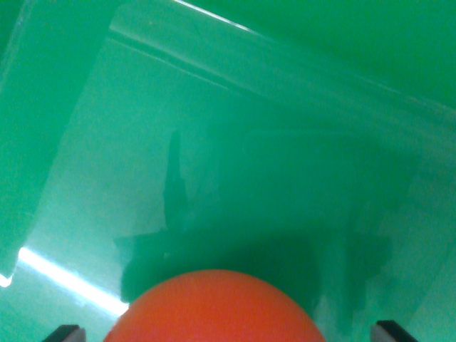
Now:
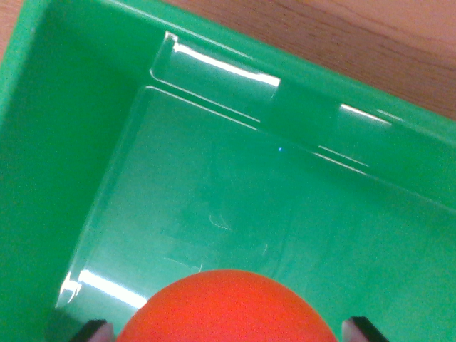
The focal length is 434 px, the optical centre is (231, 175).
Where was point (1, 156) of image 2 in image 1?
out of view
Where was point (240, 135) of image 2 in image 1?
[263, 65]
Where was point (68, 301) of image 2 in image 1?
out of view
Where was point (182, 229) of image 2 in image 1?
[136, 265]
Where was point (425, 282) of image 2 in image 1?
out of view
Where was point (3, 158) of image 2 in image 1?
out of view
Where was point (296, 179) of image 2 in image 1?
[383, 162]
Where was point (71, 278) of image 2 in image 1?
out of view
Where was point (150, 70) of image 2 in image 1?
out of view
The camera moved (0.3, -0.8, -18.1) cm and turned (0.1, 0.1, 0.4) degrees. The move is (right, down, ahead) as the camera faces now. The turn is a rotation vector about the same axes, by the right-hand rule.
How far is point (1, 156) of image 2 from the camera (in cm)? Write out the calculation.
Same point in image 1: out of view, so can't triangulate
Depth by eye ≈ 23.4 cm
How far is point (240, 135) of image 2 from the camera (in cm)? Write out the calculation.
Same point in image 1: (263, 65)
Lens distortion: small
Without the rotation = (263, 65) rotated by (-0.1, -0.1, -0.4) degrees = (261, 66)
Shift in y = 66 - 135 = -69 px
Pixels from centre = 66 - 175 = -109 px
Depth = (focal length * move down - pixels from centre * move ahead) / shift = (434 * (-0.8) - (-109) * (-18.1)) / (-69) = (-347.2 - 1972.9) / (-69) = -2320.1 / (-69) = 33.6 cm
